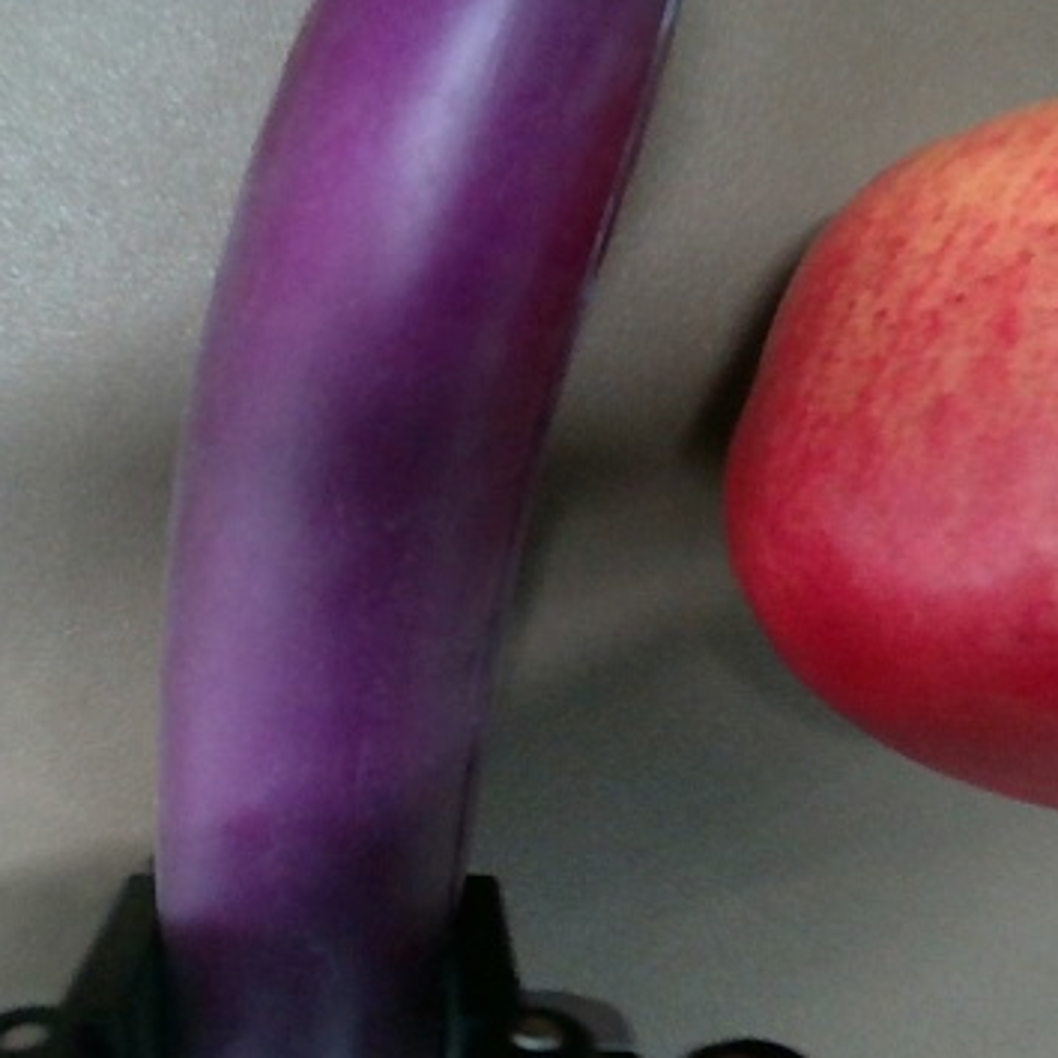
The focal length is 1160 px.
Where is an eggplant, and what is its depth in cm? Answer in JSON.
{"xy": [452, 127], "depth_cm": 10.6}
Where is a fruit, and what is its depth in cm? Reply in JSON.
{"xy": [1023, 485], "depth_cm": 10.3}
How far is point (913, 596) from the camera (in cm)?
11.0
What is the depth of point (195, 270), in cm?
14.0
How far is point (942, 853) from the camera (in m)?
0.169
